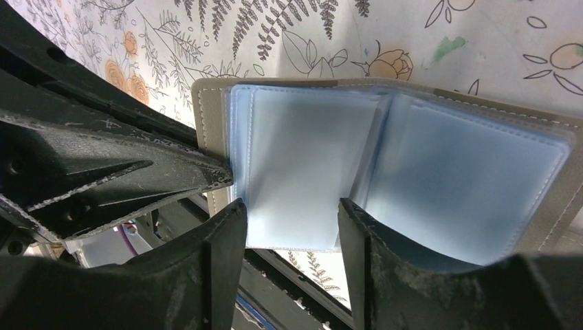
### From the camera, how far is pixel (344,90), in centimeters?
around 11.3 cm

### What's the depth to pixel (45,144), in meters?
around 0.111 m

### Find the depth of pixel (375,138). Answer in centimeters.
around 12.5 cm

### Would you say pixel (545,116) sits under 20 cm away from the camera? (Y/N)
Y

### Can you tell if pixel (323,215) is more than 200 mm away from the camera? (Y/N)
N

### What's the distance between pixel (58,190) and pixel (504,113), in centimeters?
around 17.3 cm

